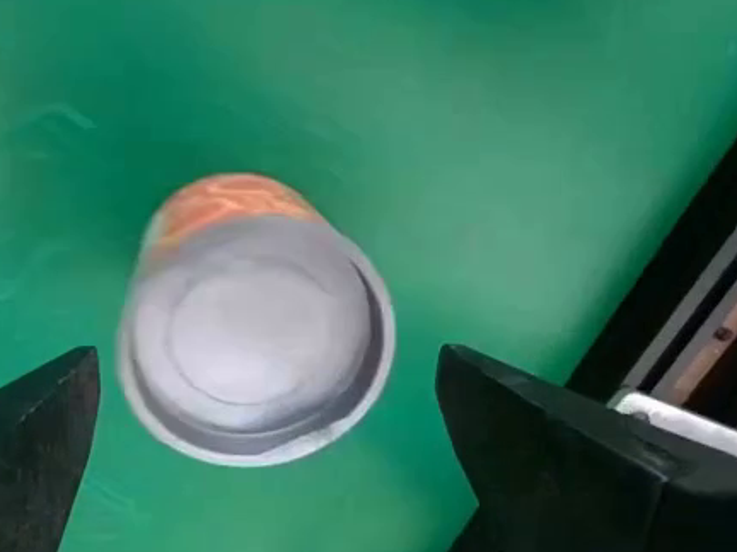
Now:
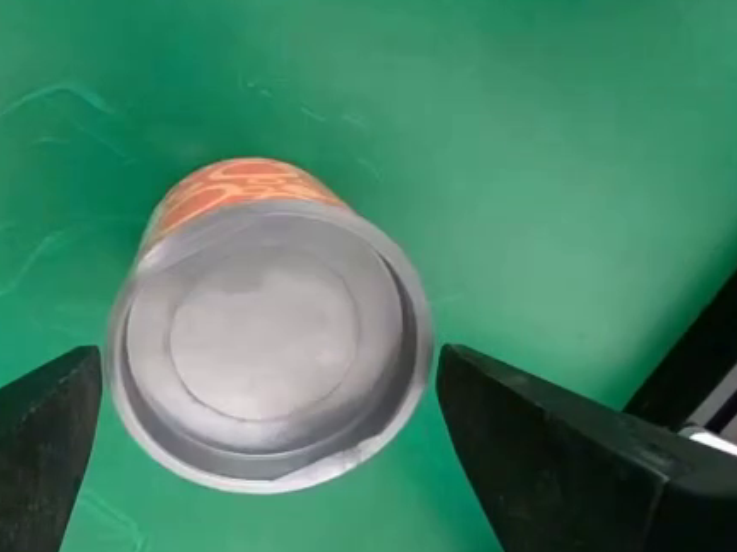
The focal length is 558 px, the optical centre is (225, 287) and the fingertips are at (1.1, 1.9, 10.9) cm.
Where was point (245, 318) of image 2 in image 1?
[236, 316]
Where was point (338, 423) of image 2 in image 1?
[314, 406]
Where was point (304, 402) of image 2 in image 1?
[285, 388]
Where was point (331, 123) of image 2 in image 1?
[303, 135]
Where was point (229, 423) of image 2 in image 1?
[220, 406]
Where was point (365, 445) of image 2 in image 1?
[337, 425]
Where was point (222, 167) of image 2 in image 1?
[217, 182]
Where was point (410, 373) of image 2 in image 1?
[377, 362]
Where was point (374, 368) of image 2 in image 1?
[345, 358]
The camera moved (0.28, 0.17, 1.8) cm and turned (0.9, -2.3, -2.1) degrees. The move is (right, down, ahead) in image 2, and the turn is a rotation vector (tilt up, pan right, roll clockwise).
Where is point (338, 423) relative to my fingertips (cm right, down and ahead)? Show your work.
In image 1: (314, 406)
Lens distortion: small, but the parallax is too slight for a reliable depth
Depth ~ 11.9 cm
Right of the camera = (x - centre x) * depth / focal length = (338 - 225) * 11.9 / 558 = 2.4 cm
Down from the camera = (y - centre y) * depth / focal length = (423 - 287) * 11.9 / 558 = 2.9 cm
From the fingertips = (right, down, depth) - fingertips = (2.4, 2.9, 11.9) - (1.1, 1.9, 10.9) = (1.3, 1.0, 1.0) cm
If I closed now, would that point be between the fingertips? maybe
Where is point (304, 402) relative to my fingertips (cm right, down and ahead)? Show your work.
In image 1: (285, 388)
Lens distortion: small
With the camera's turn undone = (285, 388) rotated by (-0.9, 2.3, 2.1) degrees = (304, 400)
Parallax in y = 400 - 402 = -2 px, too small to triangulate
Depth ~ 11.9 cm
Right of the camera = (x - centre x) * depth / focal length = (304 - 225) * 11.9 / 558 = 1.7 cm
Down from the camera = (y - centre y) * depth / focal length = (402 - 287) * 11.9 / 558 = 2.5 cm
From the fingertips = (right, down, depth) - fingertips = (1.7, 2.5, 11.9) - (1.1, 1.9, 10.9) = (0.6, 0.6, 1.0) cm
If I closed now, would that point be between the fingertips? maybe
